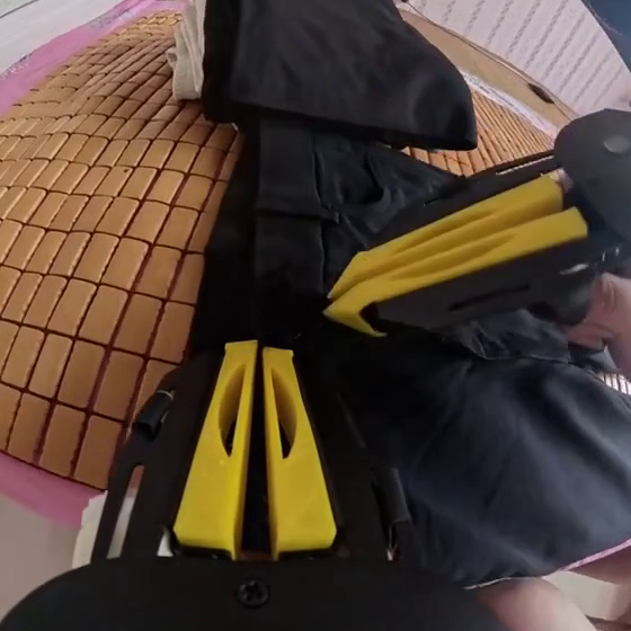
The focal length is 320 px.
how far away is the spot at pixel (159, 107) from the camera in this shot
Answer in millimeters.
254 mm

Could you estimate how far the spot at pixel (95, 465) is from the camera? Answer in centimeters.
11.9 cm

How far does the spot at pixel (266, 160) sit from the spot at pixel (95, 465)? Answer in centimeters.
21.6 cm

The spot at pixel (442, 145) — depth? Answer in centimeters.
26.5 cm

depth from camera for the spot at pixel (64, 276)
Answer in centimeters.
15.6 cm

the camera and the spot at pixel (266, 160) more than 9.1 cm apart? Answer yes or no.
Yes

